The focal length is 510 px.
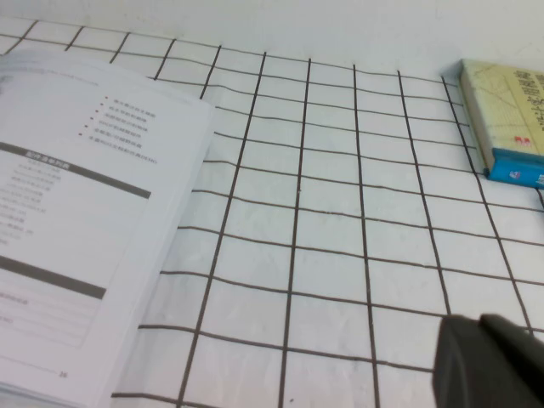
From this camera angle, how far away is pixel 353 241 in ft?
1.140

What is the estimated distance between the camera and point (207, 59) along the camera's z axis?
0.504 metres

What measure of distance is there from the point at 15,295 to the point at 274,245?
0.497 feet

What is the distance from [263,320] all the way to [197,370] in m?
0.047

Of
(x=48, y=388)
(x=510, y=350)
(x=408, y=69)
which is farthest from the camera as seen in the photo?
(x=408, y=69)

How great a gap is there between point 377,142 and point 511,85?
16.5cm

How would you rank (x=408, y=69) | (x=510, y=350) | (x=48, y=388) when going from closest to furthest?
1. (x=510, y=350)
2. (x=48, y=388)
3. (x=408, y=69)

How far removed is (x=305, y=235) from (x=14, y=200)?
0.583ft

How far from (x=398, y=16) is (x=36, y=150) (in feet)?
1.179

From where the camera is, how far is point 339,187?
388 mm

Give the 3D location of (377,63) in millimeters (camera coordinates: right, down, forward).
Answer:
(112, -158, 539)

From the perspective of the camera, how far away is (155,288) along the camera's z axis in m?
0.294

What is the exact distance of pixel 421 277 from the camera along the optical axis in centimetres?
33.1

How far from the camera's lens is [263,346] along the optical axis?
0.281 metres

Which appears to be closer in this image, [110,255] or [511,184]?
[110,255]

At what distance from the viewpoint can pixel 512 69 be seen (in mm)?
528

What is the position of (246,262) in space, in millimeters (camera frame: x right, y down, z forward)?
(-15, 29, 323)

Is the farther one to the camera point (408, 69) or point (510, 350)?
point (408, 69)

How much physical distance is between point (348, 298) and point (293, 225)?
6.7cm

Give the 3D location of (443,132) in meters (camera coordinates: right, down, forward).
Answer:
(0.154, -0.074, 0.461)

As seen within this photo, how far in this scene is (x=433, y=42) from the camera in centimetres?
52.3

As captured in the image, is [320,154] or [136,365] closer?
[136,365]

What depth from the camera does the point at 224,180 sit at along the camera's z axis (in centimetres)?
37.6
